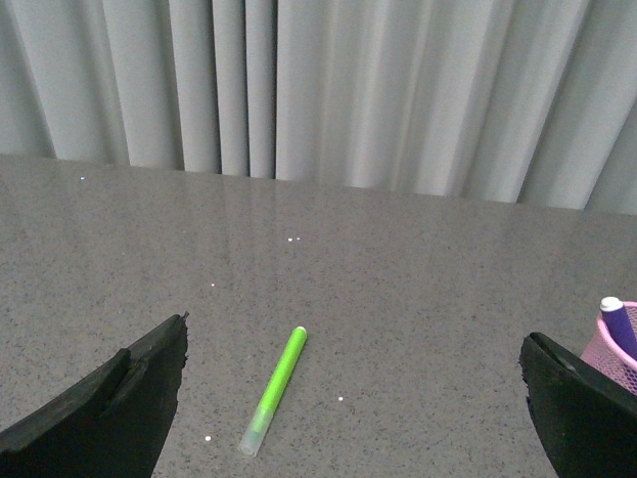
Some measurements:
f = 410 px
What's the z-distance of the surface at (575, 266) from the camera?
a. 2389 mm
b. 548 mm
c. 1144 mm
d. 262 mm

b

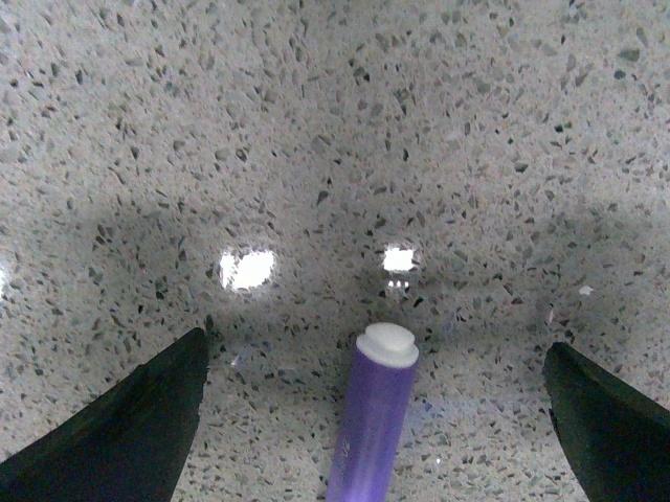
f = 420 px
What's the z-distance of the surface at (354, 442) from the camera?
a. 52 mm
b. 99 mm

b

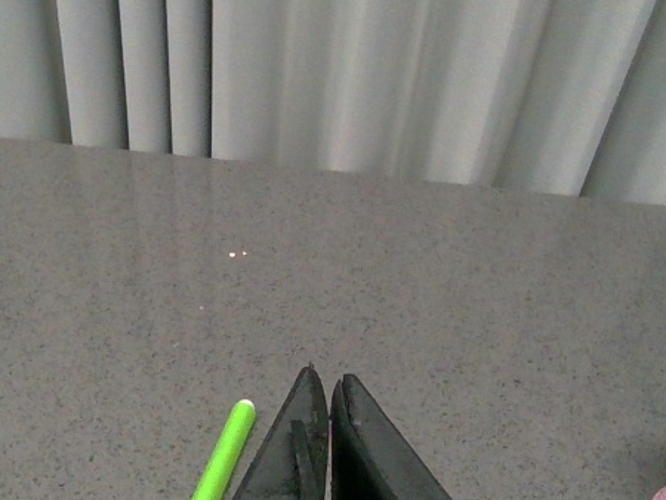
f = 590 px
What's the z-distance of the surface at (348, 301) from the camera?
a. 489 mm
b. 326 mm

a

